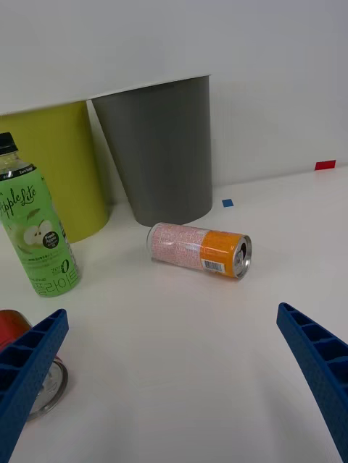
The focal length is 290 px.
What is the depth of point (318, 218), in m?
0.44
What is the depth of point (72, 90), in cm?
55.3
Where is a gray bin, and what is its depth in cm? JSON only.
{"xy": [162, 150], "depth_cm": 43.7}
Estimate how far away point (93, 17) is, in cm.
49.9
